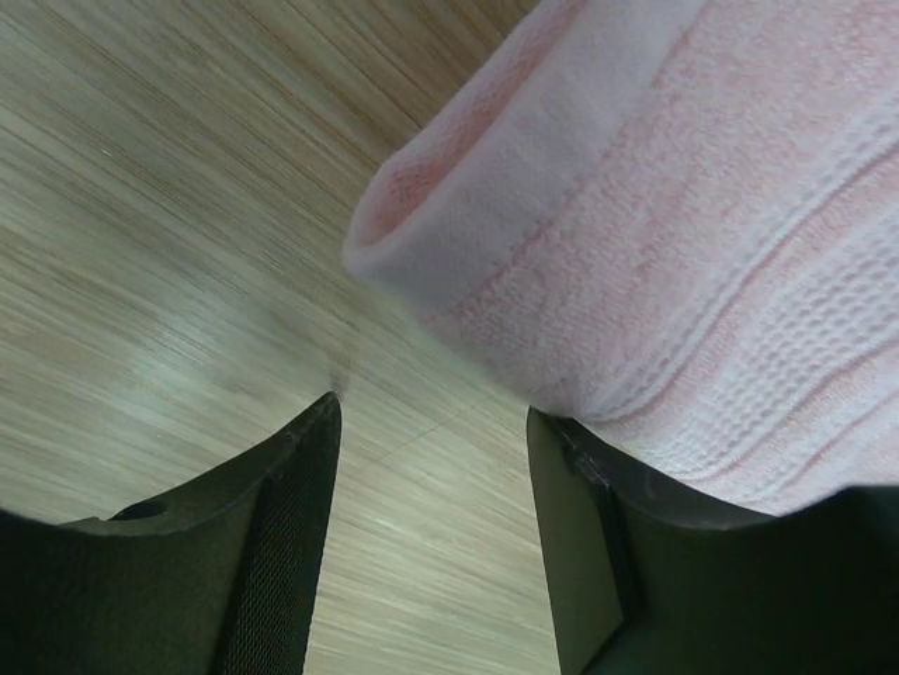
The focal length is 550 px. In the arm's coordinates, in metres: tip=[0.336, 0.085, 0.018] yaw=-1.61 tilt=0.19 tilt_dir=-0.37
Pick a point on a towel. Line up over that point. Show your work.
Towel: pixel (641, 221)
Going straight down, the gripper lands at: (437, 391)
Error right in the image ≈ 0.042 m
Error up in the image ≈ 0.057 m
Image right, in the arm's axes = (cos(yaw), sin(yaw)) = (cos(-1.61), sin(-1.61)) = (-0.039, -0.999)
Image up, in the arm's axes = (-sin(yaw), cos(yaw)) = (0.999, -0.039)
Move = error right × image right + error up × image up = 0.042 × (-0.039, -0.999) + 0.057 × (0.999, -0.039) = (0.055, -0.044) m
New position = tip + move = (0.336, 0.085) + (0.055, -0.044) = (0.391, 0.041) m
Distance to move = √(0.055² + (-0.044)²) = 0.070 m
Already lined up (within 0.02 m)? 0.070 ≥ 0.02, so no
